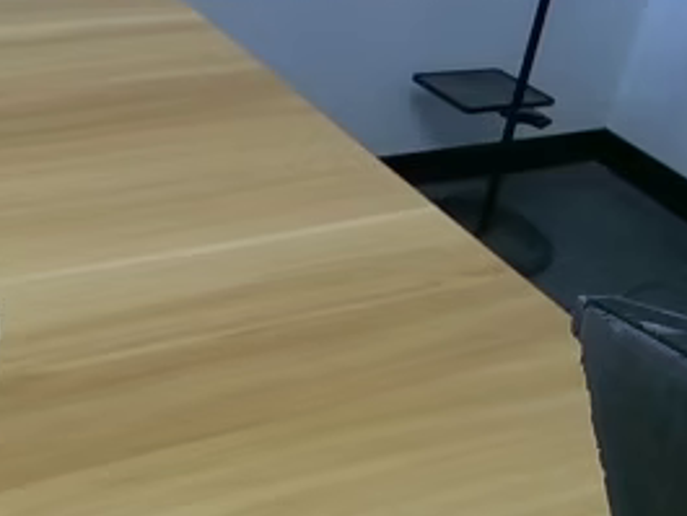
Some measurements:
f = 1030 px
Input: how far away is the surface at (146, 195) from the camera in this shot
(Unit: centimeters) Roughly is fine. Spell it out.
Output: Thirty-eight centimetres.
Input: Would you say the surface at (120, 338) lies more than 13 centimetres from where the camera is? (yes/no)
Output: Yes.
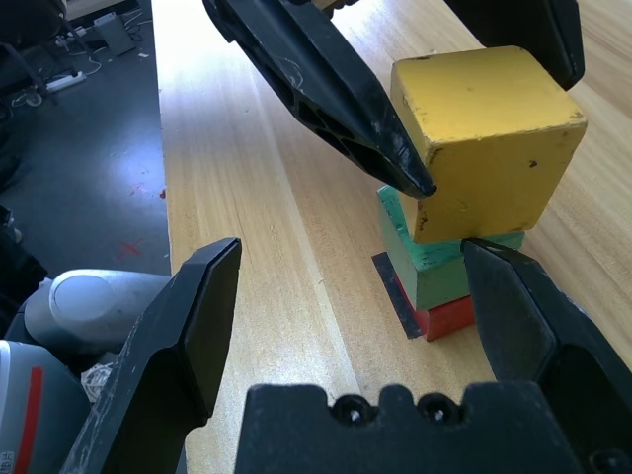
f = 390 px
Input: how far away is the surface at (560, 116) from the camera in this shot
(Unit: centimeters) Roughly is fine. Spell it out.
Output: Nine centimetres.
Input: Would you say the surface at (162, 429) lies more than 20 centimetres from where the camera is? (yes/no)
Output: No.
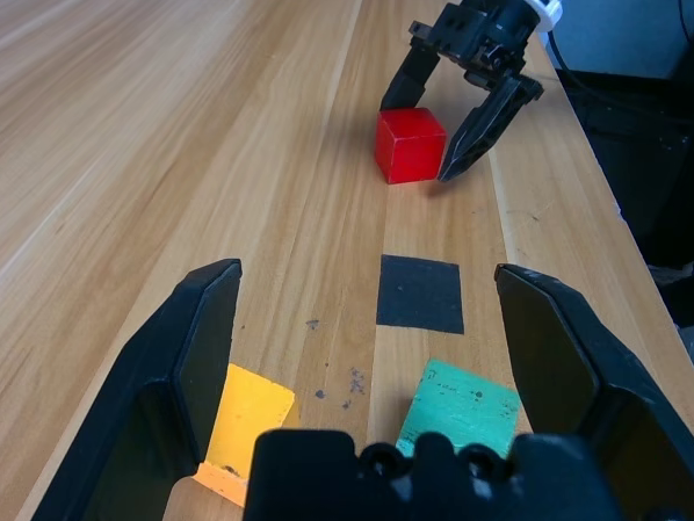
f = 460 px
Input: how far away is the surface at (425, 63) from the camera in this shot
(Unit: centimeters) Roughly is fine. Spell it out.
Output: Thirty-five centimetres.
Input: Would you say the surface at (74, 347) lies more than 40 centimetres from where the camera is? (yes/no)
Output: No.
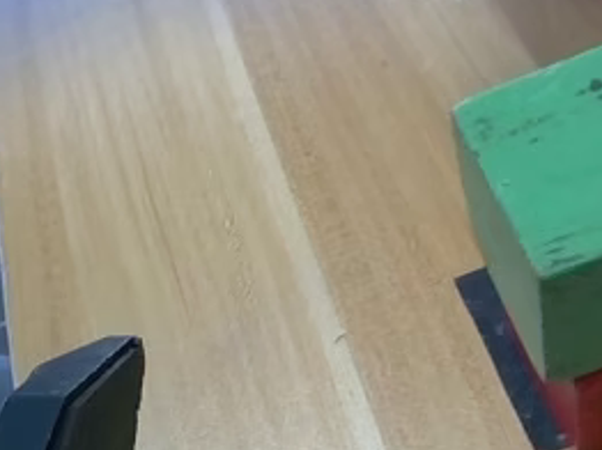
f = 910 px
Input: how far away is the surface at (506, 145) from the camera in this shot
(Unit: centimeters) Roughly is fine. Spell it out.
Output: Sixteen centimetres.
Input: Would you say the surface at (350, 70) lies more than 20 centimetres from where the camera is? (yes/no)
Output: Yes.
